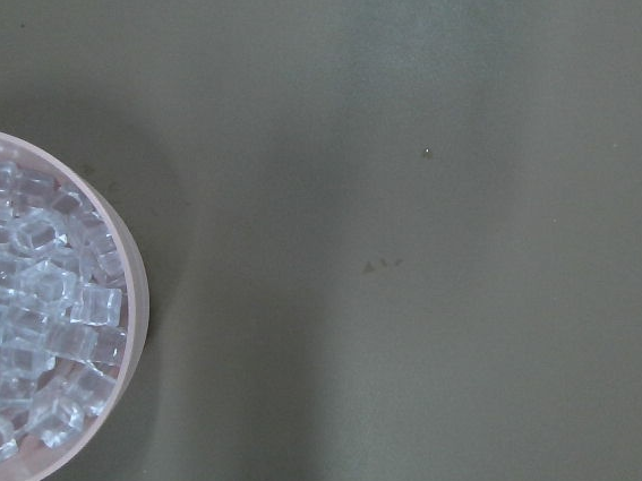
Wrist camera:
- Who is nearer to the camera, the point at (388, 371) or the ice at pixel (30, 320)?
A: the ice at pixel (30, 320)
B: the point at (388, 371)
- A
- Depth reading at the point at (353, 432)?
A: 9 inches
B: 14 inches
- B
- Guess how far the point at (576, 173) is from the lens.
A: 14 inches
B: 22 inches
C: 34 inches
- A
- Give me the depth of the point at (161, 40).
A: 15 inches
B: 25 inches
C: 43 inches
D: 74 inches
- A
